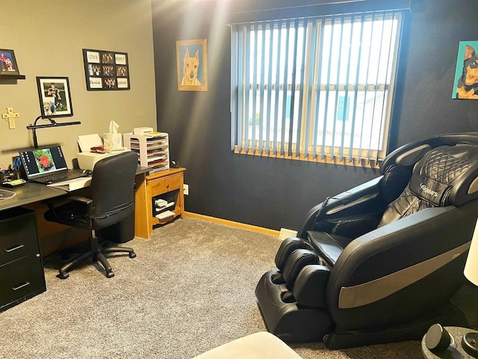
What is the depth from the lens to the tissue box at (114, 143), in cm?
333.2
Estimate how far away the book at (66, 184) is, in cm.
264.5
